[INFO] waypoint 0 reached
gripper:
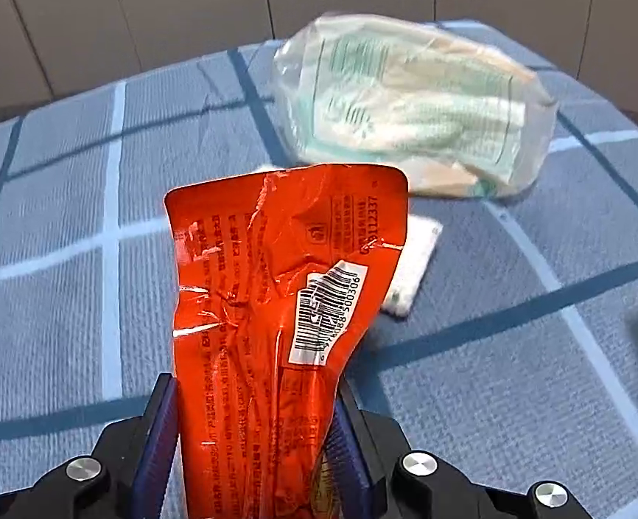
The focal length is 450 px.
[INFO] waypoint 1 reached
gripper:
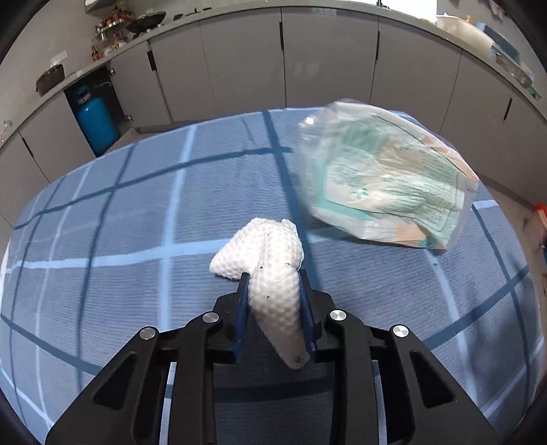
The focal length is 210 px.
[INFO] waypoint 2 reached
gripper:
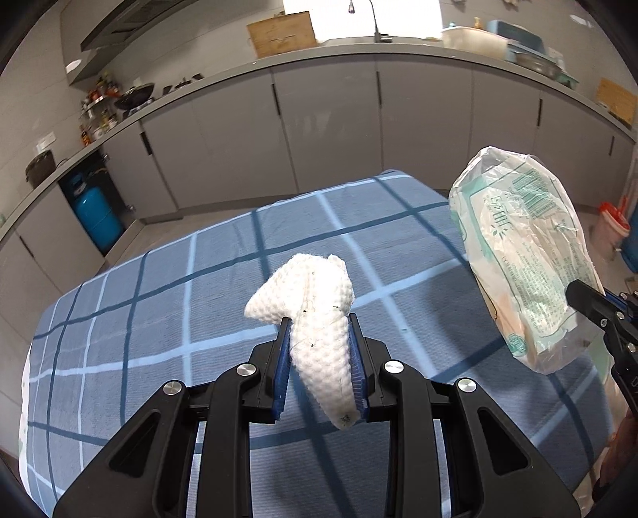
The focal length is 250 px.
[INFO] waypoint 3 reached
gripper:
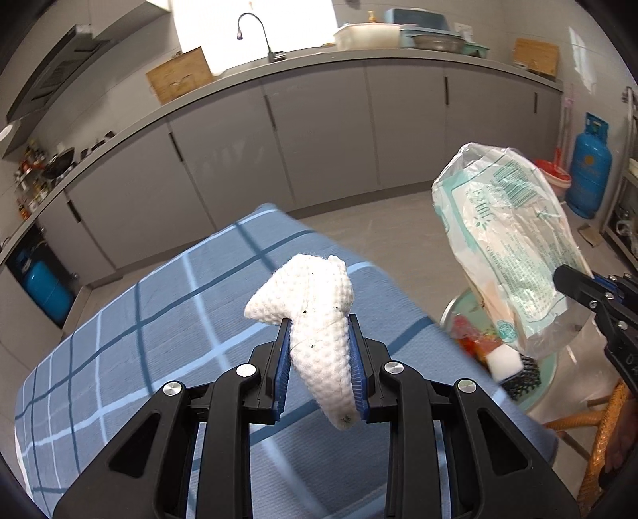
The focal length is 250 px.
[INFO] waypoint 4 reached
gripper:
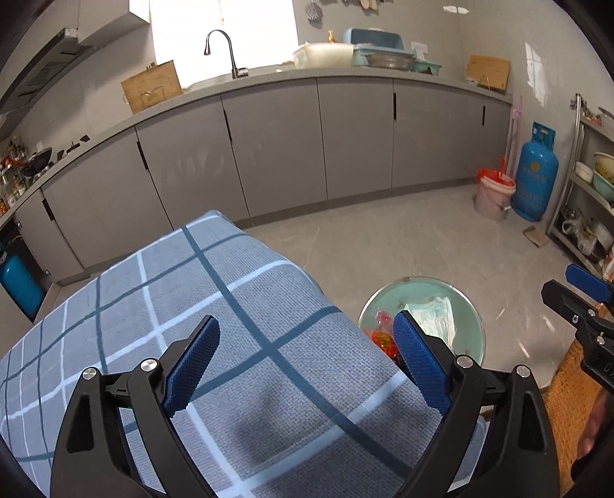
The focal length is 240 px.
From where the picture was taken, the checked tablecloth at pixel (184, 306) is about 27.1 cm away.
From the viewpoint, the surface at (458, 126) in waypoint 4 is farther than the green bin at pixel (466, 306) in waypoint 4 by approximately 78.3 cm.
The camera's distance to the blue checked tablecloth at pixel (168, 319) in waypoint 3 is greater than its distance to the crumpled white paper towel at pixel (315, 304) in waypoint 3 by 16.5 cm.
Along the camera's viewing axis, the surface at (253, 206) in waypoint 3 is 112.4 cm out.
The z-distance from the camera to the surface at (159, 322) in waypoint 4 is 25.3 cm.
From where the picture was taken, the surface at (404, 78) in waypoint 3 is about 79.5 cm away.
